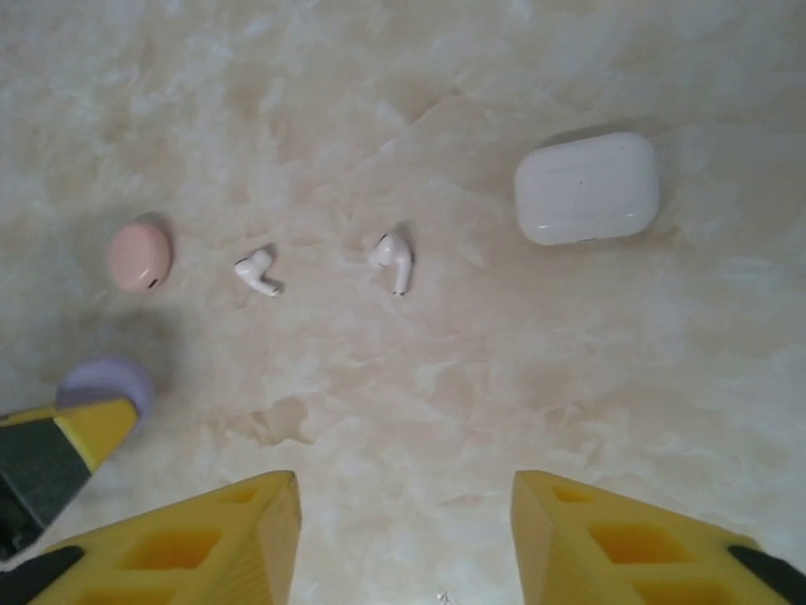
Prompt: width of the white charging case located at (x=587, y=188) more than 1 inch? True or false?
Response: True

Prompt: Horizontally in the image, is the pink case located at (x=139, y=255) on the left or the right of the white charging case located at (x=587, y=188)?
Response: Left

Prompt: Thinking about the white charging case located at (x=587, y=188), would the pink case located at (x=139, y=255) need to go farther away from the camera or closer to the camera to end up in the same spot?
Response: Closer

